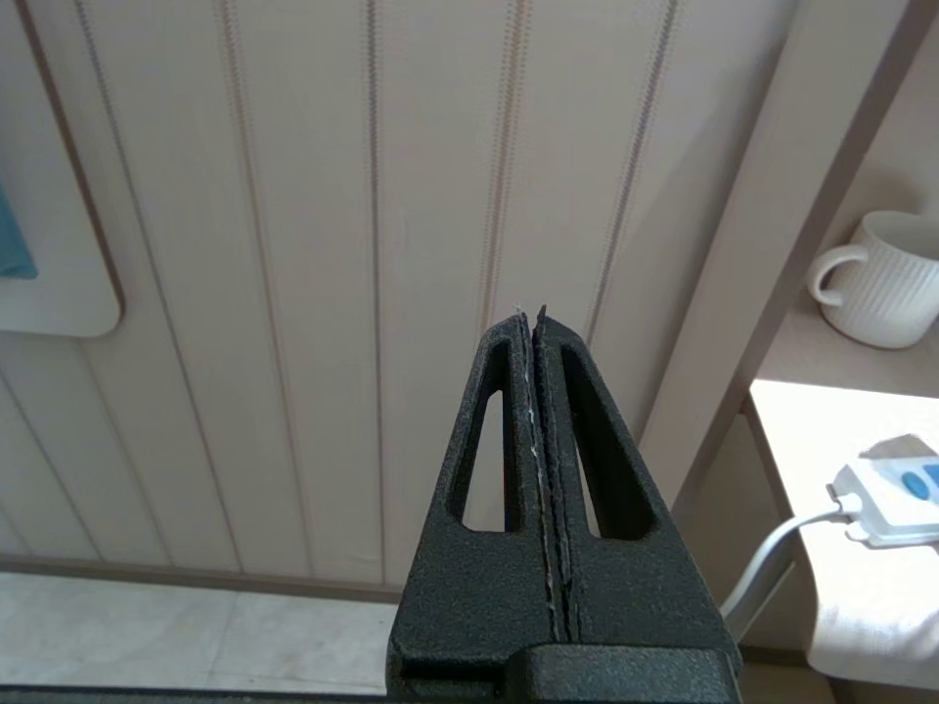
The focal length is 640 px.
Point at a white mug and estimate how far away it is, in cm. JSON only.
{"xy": [905, 260], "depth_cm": 50.3}
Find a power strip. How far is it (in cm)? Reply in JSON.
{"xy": [935, 497], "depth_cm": 39.9}
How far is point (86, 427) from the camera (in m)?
0.85
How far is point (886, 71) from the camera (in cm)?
34.4
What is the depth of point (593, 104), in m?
0.55
